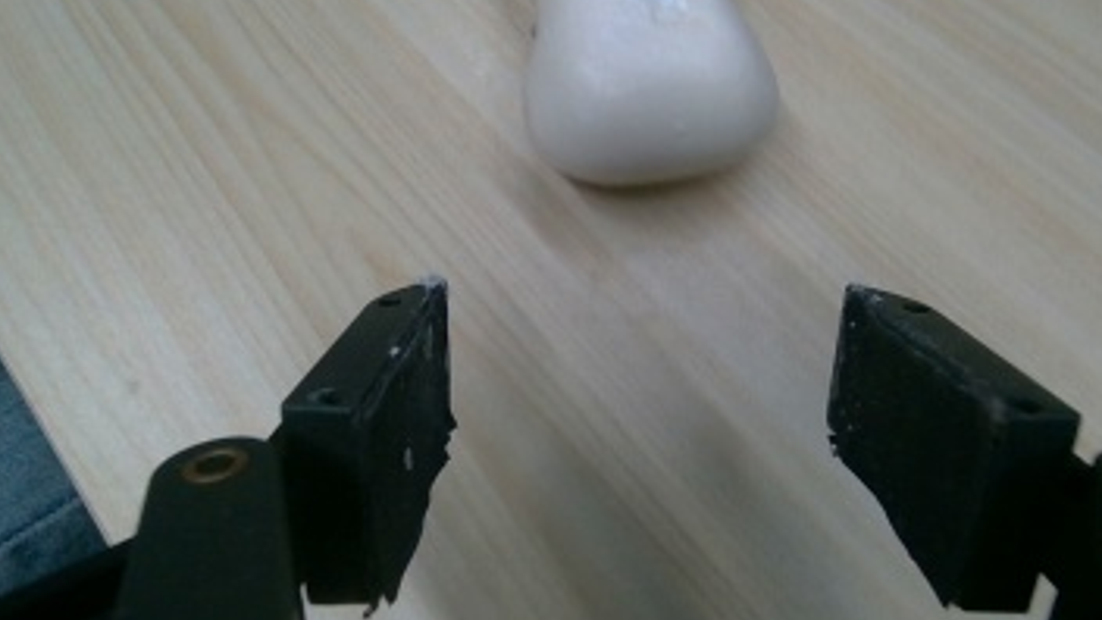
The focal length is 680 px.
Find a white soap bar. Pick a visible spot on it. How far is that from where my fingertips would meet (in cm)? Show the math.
Where the fingertips would meet: at (628, 318), depth ~ 11.2 cm
White soap bar: at (652, 89), depth ~ 12.8 cm
Forward = object depth - fingertip depth = 12.8 - 11.2 = 1.6 cm
Right of the fingertips ~ 0.6 cm
Down from the fingertips ~ -4.2 cm
Total distance = sqrt(forward**2 + right**2 + down**2) = sqrt(1.6**2 + 0.6**2 + (-4.2)**2) = 4.5 cm
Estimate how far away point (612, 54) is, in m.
0.130
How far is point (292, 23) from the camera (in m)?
0.165
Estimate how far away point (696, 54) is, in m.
0.129
